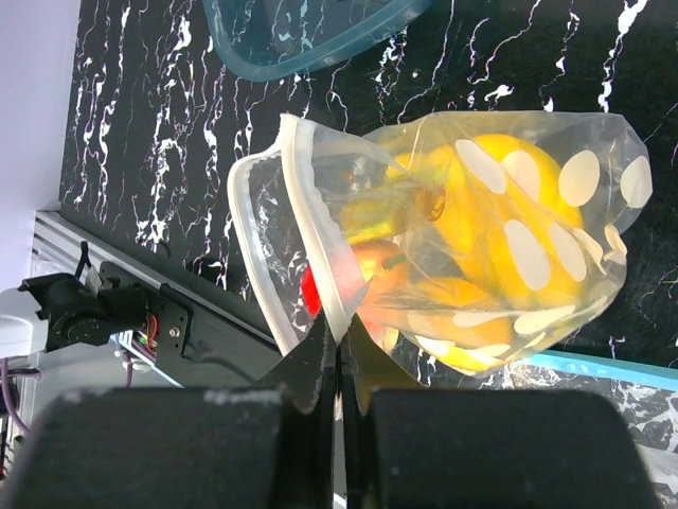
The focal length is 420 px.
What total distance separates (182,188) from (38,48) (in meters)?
0.351

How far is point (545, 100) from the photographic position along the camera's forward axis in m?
0.339

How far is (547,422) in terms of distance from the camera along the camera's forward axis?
0.032 m

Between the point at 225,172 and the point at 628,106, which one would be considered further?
the point at 225,172

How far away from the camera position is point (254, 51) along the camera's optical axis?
1.375 feet

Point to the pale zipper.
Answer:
(308, 223)

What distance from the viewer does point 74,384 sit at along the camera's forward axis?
70.6 cm

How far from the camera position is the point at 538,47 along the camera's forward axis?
338 mm

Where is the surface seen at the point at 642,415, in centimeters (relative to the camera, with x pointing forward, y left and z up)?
(32.4, -23.6, -12.3)

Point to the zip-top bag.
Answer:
[530, 212]

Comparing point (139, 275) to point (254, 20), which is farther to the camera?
point (139, 275)

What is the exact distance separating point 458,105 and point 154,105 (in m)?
0.413

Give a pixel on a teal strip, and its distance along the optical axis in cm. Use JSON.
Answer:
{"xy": [593, 366], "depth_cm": 32.7}

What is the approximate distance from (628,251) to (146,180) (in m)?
0.572

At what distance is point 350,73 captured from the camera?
0.420 m

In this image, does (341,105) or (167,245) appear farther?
(167,245)

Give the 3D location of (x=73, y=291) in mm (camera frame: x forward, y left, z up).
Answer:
(491, 322, -38)

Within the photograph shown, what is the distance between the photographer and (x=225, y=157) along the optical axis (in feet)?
1.664

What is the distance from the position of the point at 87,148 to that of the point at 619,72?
2.273 feet

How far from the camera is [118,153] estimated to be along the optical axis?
606mm
